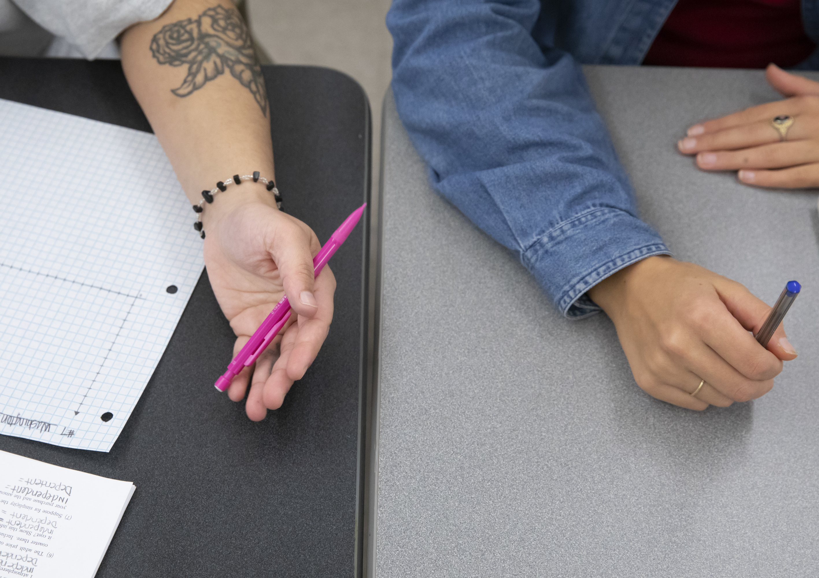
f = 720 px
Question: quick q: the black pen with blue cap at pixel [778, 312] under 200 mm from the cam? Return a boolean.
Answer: False

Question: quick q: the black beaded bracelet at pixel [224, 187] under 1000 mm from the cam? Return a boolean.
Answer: True

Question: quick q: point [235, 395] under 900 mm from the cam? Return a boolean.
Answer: True

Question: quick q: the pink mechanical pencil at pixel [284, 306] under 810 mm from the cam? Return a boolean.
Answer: True

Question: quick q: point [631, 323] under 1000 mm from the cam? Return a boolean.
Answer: True

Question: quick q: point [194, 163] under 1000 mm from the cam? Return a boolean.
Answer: True

